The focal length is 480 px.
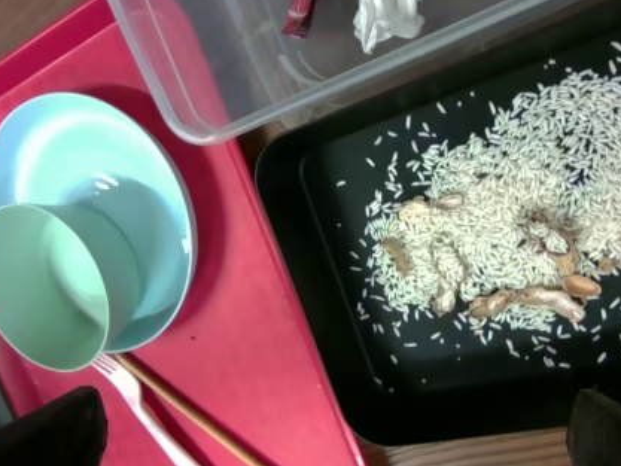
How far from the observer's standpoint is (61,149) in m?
0.352

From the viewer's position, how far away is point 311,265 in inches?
11.48

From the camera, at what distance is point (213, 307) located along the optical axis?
340mm

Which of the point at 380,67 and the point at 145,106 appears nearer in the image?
the point at 380,67

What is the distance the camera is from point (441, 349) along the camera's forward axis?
288mm

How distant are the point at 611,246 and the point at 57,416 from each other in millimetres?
253

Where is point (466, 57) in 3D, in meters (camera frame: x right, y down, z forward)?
(0.077, -0.086, 0.233)

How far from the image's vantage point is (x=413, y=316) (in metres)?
0.290

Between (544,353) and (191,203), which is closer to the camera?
(544,353)

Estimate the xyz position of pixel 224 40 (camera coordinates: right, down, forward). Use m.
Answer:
(-0.051, -0.114, 0.288)

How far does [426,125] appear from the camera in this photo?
0.261 meters

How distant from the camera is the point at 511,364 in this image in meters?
0.275

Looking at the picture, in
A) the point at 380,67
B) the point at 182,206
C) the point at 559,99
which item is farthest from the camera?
the point at 182,206

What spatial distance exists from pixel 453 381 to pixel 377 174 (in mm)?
134

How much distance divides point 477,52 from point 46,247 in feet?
1.083

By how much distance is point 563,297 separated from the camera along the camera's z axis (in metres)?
0.252

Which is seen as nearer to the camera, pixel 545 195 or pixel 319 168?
pixel 545 195

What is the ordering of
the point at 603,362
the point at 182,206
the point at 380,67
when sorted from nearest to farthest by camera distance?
1. the point at 380,67
2. the point at 603,362
3. the point at 182,206

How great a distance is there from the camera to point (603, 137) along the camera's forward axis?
230 millimetres

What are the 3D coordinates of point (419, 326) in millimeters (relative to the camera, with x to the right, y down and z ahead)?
(66, 57, 290)

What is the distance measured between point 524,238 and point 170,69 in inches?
7.66

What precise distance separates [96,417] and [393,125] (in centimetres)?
21.7
